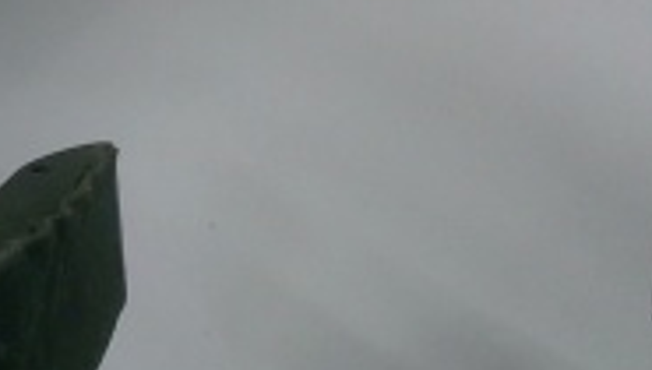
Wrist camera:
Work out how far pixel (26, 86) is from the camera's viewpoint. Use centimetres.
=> 17.1
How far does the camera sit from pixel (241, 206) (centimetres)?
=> 15.3
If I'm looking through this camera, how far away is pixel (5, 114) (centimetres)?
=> 16.7
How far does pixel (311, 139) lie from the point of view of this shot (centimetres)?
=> 16.0
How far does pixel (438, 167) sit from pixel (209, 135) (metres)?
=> 0.048
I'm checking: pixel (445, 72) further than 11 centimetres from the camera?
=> Yes
